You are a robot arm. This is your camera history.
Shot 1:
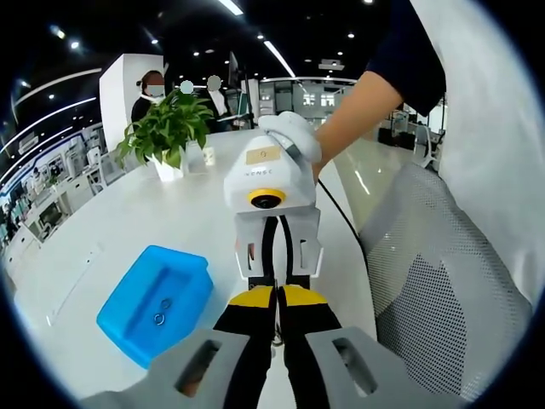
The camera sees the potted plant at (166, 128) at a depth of 16.8in.
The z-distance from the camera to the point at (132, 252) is 11.3in.
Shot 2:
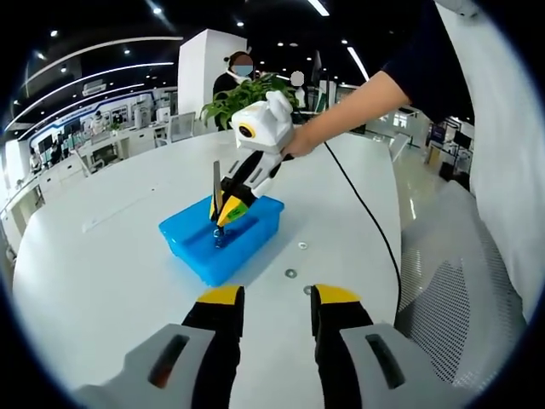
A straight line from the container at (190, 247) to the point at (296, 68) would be 216.9in long.
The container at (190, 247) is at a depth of 10.1in.
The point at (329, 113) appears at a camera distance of 10.2in.
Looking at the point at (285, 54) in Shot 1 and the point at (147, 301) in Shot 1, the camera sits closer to the point at (147, 301) in Shot 1.
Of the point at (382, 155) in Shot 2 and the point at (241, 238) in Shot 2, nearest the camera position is the point at (241, 238) in Shot 2.
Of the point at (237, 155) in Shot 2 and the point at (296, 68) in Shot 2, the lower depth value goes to the point at (237, 155) in Shot 2.
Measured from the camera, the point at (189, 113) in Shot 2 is 83.8in away.
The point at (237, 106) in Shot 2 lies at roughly 23.9in from the camera.
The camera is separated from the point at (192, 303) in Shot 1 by 7.1in.
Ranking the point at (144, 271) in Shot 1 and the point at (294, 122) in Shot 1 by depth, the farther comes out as the point at (144, 271) in Shot 1.
